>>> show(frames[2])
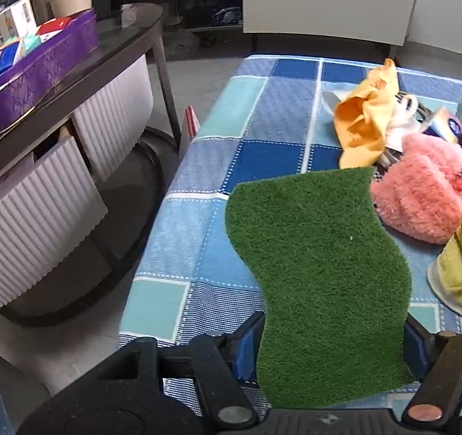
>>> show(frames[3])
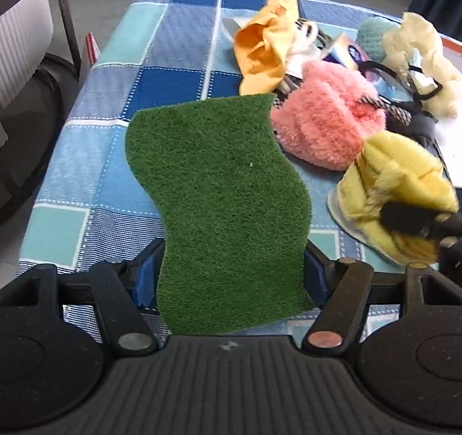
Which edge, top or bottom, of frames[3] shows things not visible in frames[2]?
bottom
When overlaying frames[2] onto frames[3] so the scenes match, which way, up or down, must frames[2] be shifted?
up
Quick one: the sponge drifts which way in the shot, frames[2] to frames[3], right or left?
left
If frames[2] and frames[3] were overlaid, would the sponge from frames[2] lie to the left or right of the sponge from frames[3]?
right
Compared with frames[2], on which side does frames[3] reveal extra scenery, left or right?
right
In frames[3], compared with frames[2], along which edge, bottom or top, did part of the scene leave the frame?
top
